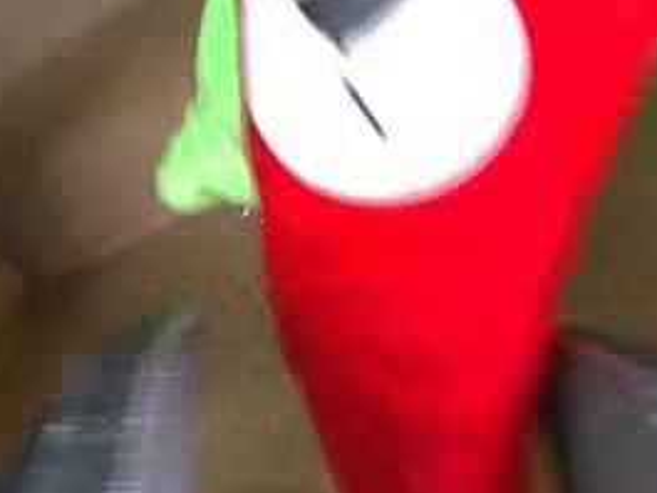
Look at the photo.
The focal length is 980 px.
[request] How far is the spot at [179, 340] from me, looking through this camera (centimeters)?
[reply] It's 9.4cm away.
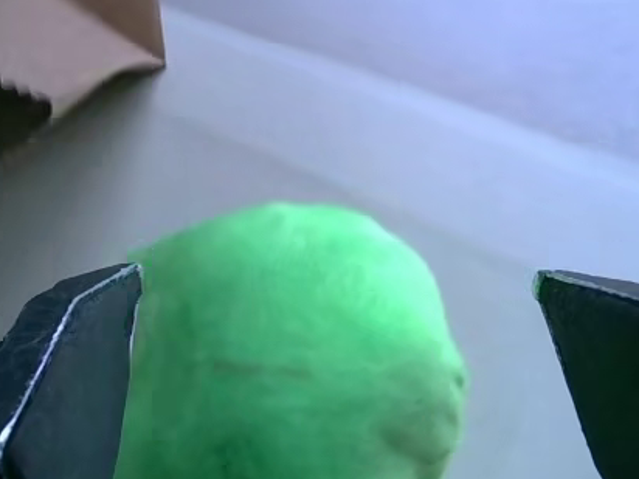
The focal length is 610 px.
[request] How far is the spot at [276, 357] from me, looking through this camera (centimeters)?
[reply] It's 10.4cm away.
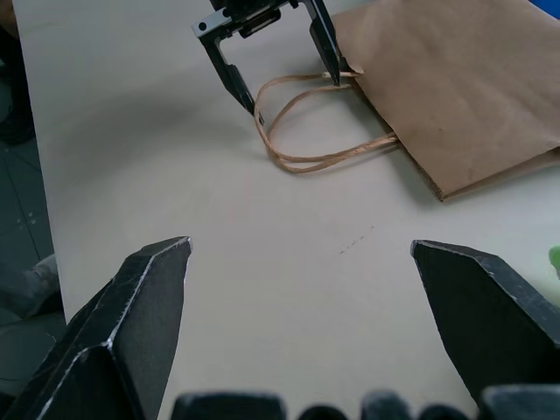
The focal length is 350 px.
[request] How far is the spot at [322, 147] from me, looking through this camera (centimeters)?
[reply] It's 26.1cm away.
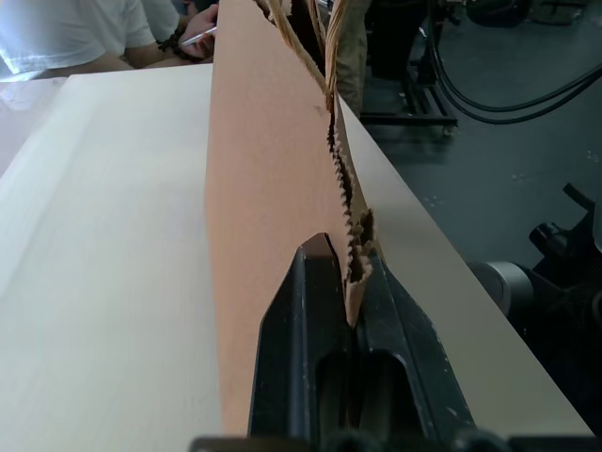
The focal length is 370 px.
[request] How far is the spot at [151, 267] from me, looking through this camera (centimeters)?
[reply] It's 25.7cm away.
